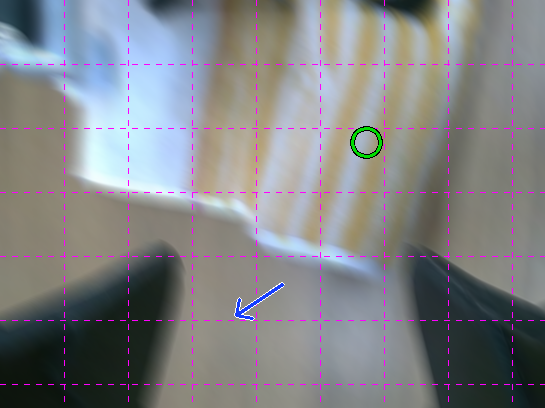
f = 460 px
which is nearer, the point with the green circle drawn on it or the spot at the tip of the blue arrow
the point with the green circle drawn on it
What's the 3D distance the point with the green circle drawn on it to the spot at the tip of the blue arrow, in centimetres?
14.6 cm
